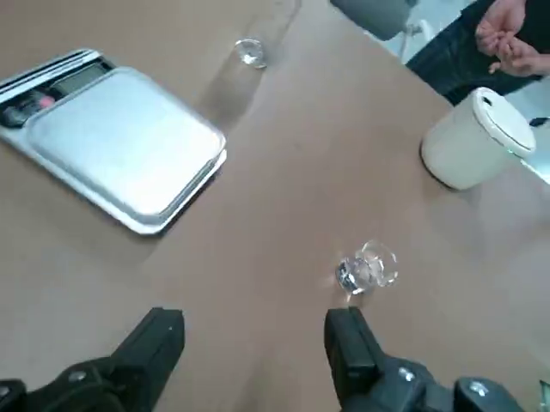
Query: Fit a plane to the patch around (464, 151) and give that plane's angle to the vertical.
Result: 7 deg
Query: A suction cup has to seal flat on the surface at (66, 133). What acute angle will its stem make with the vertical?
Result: 2 deg
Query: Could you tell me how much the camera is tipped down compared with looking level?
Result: 50 deg
